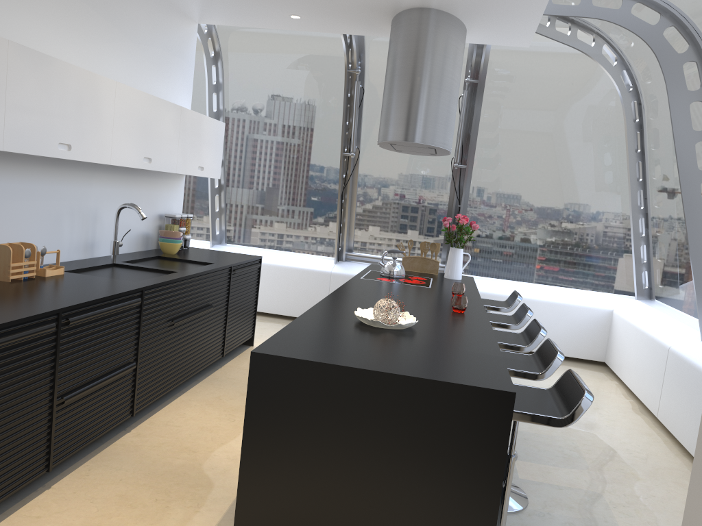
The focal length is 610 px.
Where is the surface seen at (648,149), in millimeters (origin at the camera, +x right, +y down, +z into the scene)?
(3005, -1145, 6134)

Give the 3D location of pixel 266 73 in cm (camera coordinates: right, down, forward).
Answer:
(-94, -210, 673)

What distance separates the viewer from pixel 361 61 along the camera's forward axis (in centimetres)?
641

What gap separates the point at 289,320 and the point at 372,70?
115 inches

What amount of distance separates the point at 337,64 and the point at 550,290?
340cm

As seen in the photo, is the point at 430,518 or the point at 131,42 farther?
the point at 131,42

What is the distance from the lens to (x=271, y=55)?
21.7ft

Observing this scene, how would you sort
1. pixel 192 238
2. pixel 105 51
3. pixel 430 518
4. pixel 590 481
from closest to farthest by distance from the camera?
1. pixel 430 518
2. pixel 590 481
3. pixel 105 51
4. pixel 192 238

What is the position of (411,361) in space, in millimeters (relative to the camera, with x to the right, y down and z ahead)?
(246, 402, 2467)

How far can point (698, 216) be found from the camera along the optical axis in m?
4.56

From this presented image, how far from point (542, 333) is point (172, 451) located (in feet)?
7.21

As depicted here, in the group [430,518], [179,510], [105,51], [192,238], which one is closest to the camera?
[430,518]

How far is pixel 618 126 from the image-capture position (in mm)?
6264

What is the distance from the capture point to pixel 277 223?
738 centimetres

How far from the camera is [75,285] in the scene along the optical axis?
128 inches

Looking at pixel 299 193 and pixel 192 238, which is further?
pixel 192 238

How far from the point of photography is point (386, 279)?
16.3 ft

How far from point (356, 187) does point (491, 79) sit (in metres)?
1.87

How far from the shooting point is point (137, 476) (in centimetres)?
302

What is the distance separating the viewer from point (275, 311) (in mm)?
7034

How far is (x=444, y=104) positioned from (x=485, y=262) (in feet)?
9.50

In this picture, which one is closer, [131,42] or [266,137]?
[131,42]

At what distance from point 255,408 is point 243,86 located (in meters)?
5.21
